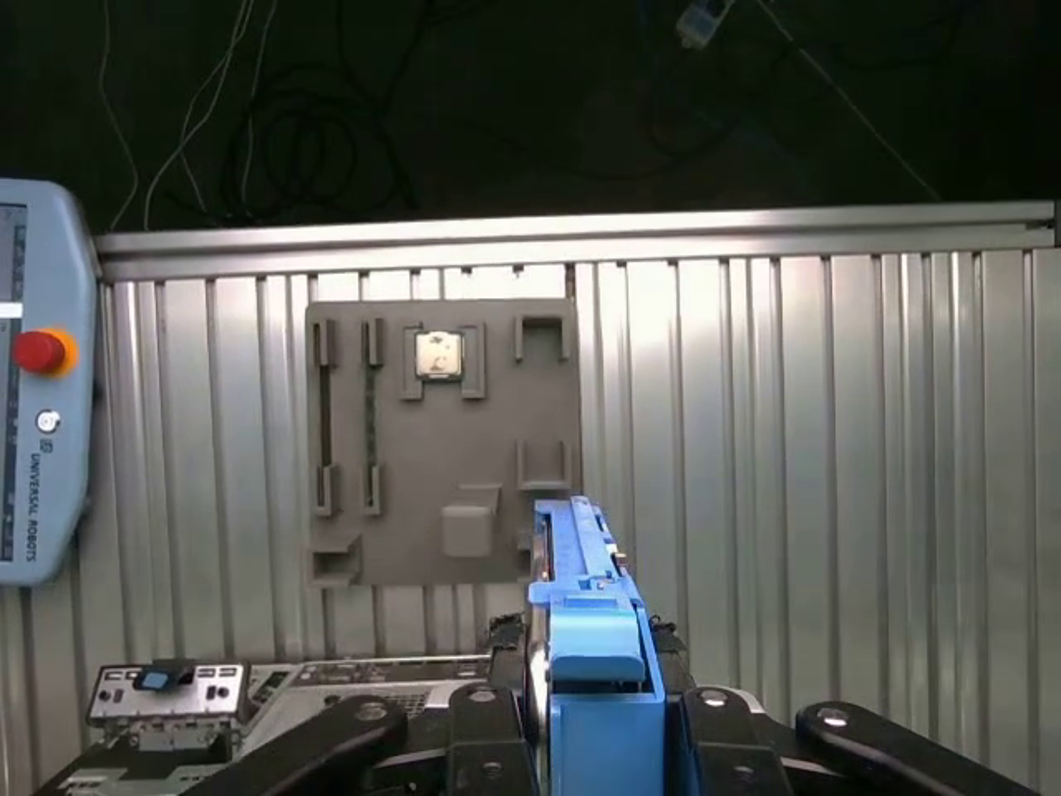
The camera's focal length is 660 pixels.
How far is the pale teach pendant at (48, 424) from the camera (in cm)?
47.7
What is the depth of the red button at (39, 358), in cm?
46.7
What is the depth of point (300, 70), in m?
1.32
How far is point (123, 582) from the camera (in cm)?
50.9
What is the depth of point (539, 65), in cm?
130.1
